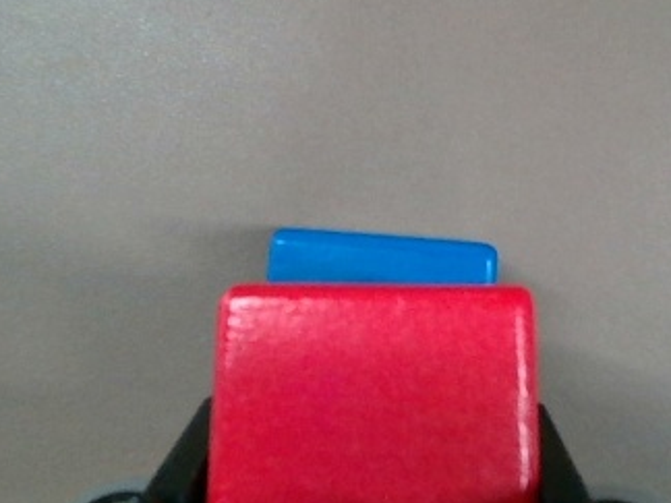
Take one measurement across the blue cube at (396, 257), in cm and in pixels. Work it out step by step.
Real size ≈ 5.0 cm
Edges: (268, 255), (498, 260)
Size in pixels = √((498 − 268)² + (260 − 255)²) = 230 px
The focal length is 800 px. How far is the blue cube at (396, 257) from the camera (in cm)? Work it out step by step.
Distance = focal length × real size / size in pixels = 800 × 5.0 / 230 = 17.4 cm
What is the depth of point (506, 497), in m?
0.12
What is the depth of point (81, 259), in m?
0.21
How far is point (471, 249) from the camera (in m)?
0.18
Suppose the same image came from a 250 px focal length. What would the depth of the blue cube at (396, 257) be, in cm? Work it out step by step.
Distance = focal length × real size / size in pixels = 250 × 5.0 / 230 = 5.4 cm
